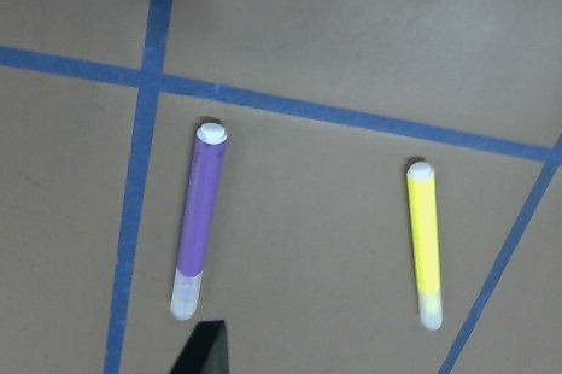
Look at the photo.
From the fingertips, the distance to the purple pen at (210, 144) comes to 16 centimeters.
